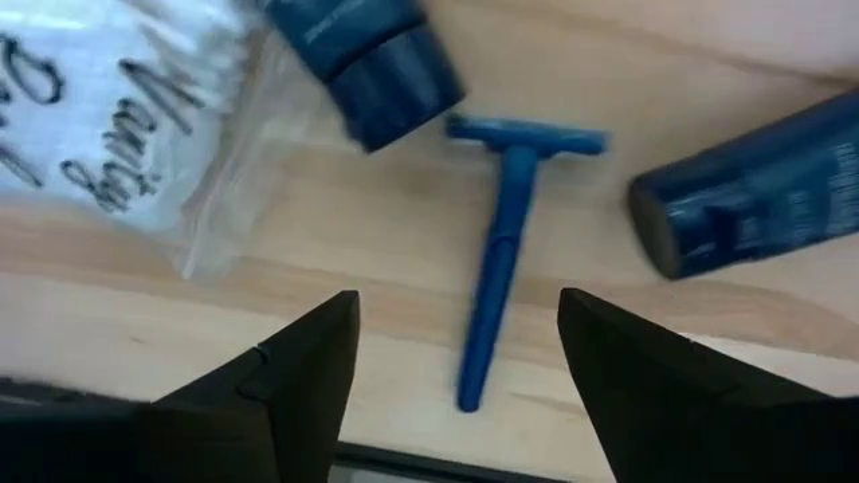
Query: If the white packet near (109, 121) were nudged slightly leftward in the image, would it get farther sideways from the slim blue razor near (499, 255)?
[1] no [2] yes
Result: 2
Query: To keep the slim blue razor near (499, 255) from colliding with the white packet near (109, 121), which sideways direction in the image should it not be moved, right or left?
[1] right [2] left
Result: 2
